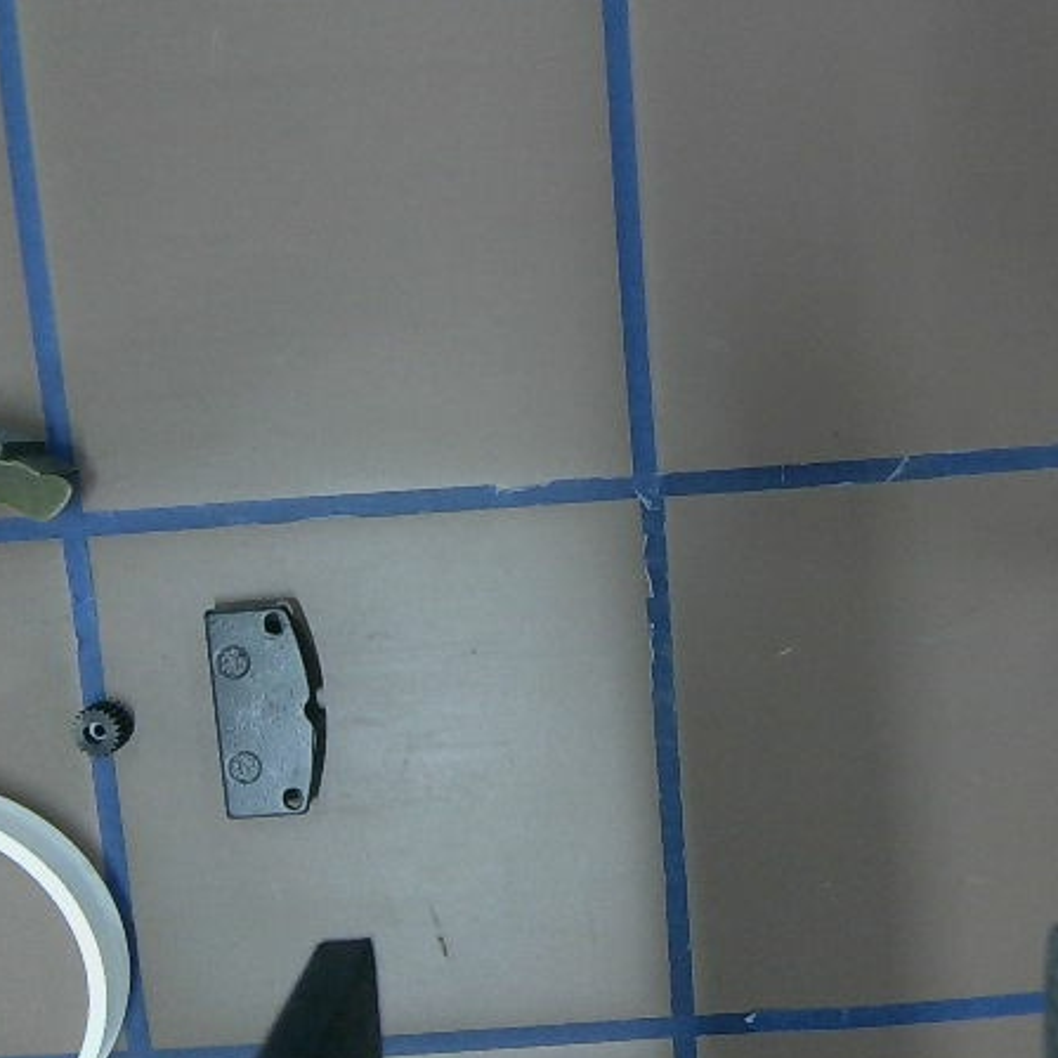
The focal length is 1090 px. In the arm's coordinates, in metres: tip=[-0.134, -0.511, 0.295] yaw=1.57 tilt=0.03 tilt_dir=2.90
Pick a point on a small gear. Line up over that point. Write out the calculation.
Small gear: pixel (105, 726)
Where the gripper would land: (648, 641)
Error right in the image ≈ -0.227 m
Error up in the image ≈ -0.029 m
Image right, in the arm's axes = (cos(yaw), sin(yaw)) = (cos(1.57), sin(1.57)) = (0.001, 1.000)
Image up, in the arm's axes = (-sin(yaw), cos(yaw)) = (-1.000, 0.001)
Move = error right × image right + error up × image up = -0.227 × (0.001, 1.000) + (-0.029) × (-1.000, 0.001) = (0.029, -0.227) m
New position = tip + move = (-0.134, -0.511) + (0.029, -0.227) = (-0.105, -0.738) m
Distance to move = √(0.029² + (-0.227)²) = 0.229 m
Lined up to begin with (within 0.02 m)? 0.229 ≥ 0.02, so no
